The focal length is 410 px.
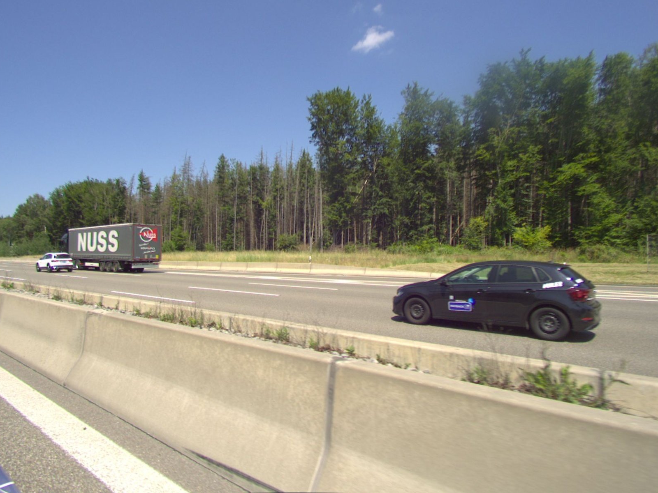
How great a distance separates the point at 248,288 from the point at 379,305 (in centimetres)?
856

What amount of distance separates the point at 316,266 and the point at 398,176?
30308 mm

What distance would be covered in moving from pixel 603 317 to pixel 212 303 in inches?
398

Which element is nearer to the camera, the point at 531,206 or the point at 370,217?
the point at 531,206

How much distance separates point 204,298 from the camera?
14287mm

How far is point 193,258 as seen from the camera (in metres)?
49.4

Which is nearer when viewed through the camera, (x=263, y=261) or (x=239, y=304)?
(x=239, y=304)

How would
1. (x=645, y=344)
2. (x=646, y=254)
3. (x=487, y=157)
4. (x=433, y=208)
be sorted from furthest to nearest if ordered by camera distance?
(x=433, y=208) > (x=487, y=157) > (x=646, y=254) > (x=645, y=344)

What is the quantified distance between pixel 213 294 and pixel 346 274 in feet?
53.6

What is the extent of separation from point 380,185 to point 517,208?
903 inches

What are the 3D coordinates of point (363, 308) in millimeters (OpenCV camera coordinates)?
(986, 1770, 12057)

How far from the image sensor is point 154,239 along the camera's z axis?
102 feet

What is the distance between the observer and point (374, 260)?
37.0 m

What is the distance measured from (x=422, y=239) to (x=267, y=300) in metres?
40.3

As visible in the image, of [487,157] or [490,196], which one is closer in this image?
[487,157]

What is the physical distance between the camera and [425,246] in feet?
169

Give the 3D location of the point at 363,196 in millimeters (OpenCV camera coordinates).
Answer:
(5962, -8747, 73947)

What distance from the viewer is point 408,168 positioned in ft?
190

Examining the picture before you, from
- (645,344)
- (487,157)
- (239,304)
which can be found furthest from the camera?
(487,157)

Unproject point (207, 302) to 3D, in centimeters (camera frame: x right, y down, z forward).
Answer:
(-398, 179, 1310)

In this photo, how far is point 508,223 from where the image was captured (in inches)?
2013

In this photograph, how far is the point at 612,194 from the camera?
4731cm

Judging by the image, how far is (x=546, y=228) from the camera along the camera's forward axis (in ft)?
154
